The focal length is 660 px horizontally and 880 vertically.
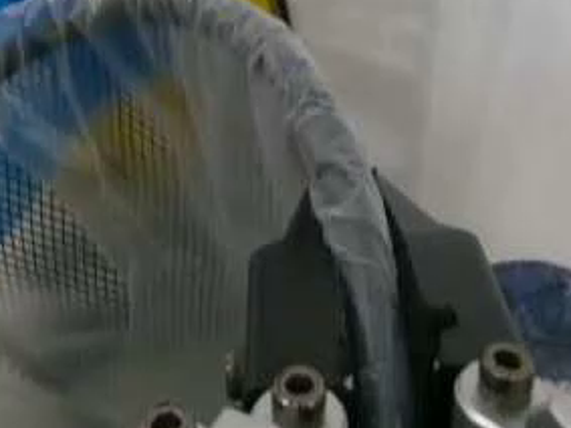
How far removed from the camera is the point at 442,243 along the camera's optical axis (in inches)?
4.08

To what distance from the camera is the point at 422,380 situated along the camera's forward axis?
0.297 feet

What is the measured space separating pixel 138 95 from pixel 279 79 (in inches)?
2.29

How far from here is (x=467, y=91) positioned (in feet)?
1.19

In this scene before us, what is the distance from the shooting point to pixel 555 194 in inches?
14.56

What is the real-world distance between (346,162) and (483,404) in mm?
41

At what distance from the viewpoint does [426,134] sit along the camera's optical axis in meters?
0.34

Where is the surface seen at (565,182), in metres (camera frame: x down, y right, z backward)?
(-0.013, 0.156, -0.367)

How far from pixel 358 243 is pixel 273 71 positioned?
3.6cm

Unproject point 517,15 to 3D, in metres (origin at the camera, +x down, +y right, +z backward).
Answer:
(-0.078, 0.121, -0.345)

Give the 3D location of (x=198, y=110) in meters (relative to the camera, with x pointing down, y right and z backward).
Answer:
(-0.019, -0.021, -0.158)

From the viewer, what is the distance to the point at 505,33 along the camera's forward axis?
349 millimetres

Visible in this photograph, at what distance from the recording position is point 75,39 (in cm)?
16.8

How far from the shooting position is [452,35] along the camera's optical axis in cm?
35.5

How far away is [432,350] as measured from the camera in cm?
8.8
